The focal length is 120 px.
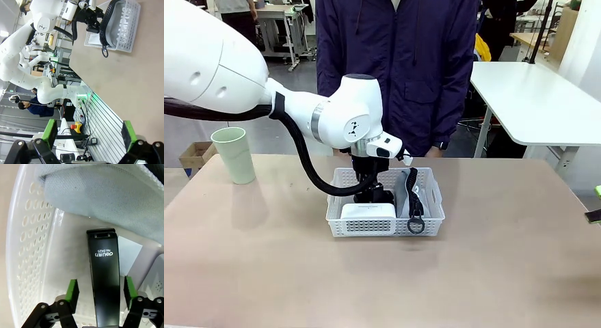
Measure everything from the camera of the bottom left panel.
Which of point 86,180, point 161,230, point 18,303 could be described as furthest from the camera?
point 18,303

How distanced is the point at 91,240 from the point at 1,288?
201 mm

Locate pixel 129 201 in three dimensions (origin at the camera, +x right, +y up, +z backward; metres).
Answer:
(0.029, 0.028, -0.068)

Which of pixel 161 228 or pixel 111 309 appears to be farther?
pixel 111 309

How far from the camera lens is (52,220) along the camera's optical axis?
139mm

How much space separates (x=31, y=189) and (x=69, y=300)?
0.09 m

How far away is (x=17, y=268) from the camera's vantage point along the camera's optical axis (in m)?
0.10

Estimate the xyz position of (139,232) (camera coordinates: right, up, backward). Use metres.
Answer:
(0.057, 0.014, -0.113)

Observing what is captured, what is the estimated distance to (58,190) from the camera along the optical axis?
76mm

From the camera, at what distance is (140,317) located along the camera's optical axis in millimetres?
70

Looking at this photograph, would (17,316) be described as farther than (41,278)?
No

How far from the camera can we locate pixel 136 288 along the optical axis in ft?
0.55

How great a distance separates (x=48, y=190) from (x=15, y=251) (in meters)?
0.05

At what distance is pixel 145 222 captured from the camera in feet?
0.28

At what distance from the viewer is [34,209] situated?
90 mm

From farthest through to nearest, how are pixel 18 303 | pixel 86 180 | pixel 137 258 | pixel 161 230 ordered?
pixel 137 258 → pixel 18 303 → pixel 161 230 → pixel 86 180

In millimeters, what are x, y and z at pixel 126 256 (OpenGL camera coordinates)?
(58, -14, -153)

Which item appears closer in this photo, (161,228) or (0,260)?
(161,228)

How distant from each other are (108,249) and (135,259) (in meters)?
0.06

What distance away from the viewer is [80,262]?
160 mm

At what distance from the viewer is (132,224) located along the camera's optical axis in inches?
3.99

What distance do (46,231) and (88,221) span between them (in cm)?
4.9

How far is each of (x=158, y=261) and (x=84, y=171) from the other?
0.14m
